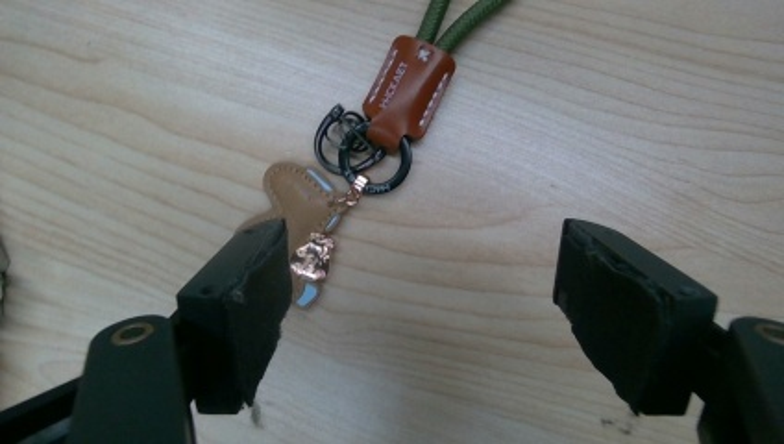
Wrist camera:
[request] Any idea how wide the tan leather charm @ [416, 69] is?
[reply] 2.4 cm
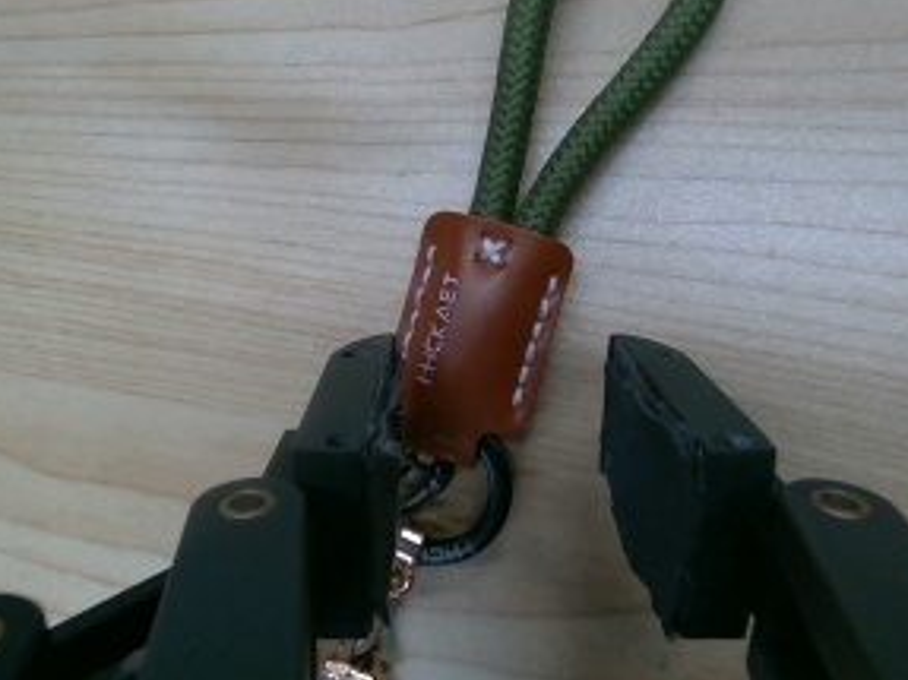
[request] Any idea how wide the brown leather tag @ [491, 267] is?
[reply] 2.3 cm
